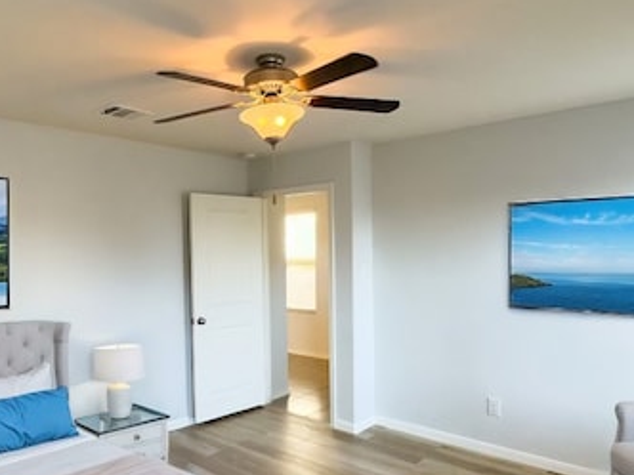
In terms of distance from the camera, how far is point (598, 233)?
12.6 feet

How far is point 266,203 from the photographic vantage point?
214 inches

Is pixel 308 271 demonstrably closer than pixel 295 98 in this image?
No

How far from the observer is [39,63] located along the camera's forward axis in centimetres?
250

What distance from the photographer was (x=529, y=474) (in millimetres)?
3896

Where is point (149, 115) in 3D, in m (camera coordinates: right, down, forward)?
(-1.19, -0.85, 3.57)

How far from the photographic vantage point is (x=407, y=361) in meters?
4.71

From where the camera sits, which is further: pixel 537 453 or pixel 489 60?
pixel 537 453

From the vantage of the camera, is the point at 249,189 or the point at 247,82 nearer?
the point at 247,82

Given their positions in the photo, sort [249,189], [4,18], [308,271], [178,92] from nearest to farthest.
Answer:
[4,18] < [178,92] < [249,189] < [308,271]

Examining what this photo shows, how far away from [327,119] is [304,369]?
14.0 ft

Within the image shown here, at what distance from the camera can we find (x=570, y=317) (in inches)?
155

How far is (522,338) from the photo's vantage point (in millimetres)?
4131

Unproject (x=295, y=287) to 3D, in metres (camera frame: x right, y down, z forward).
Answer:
(-0.41, 0.81, 8.42)

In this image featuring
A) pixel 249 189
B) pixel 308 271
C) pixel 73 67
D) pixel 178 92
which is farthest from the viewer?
pixel 308 271

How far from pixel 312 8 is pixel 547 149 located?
101 inches

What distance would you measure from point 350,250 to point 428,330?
952mm

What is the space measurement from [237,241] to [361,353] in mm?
1594

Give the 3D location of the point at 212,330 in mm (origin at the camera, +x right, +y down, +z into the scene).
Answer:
(-1013, 892, 4831)

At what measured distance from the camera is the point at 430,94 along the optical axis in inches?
134

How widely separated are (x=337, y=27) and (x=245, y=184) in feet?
11.0

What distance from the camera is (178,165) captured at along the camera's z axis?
15.6 ft

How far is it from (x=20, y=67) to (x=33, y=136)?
1.30 metres
